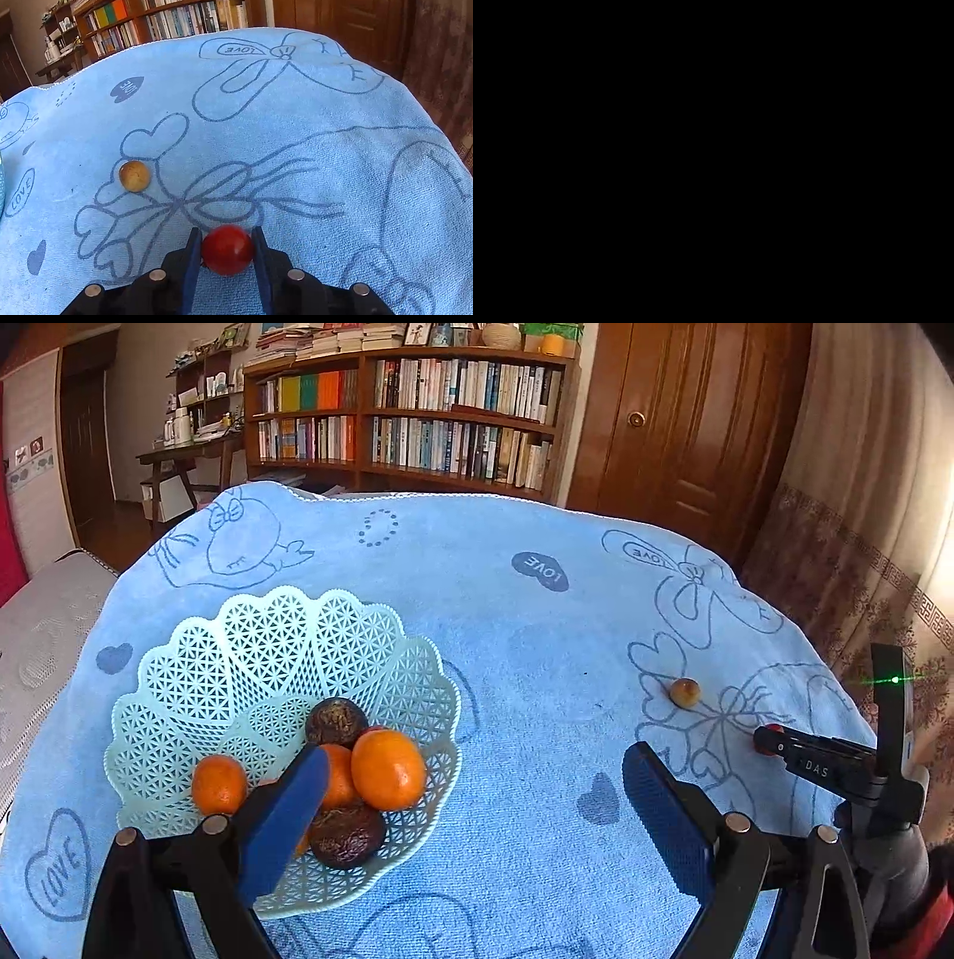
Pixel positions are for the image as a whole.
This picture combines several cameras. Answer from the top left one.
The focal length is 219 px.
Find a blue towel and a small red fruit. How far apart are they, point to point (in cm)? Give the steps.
Blue towel: at (299, 157), depth ≈ 16.7 cm
Small red fruit: at (227, 252), depth ≈ 10.7 cm
Difference across the image ≈ 8.0 cm
Depth difference = 16.7 - 10.7 = 6.0 cm
Total distance = √(difference across the image² + depth difference²) = √(8.0² + 6.0²) = 10.0 cm
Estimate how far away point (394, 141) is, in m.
0.151
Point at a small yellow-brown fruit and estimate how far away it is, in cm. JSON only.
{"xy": [135, 175], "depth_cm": 16.0}
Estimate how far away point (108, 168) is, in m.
0.195
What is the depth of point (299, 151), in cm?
17.1
